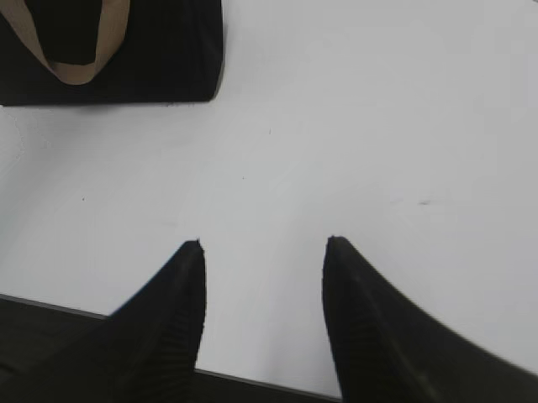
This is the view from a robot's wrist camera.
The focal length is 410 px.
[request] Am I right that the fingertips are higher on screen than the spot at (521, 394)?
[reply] yes
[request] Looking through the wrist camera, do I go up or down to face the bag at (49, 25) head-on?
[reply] up
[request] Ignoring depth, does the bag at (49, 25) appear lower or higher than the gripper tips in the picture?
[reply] higher
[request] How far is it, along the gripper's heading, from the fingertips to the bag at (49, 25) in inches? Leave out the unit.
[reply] 12.8
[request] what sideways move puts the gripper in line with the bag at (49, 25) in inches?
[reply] left: 7.8
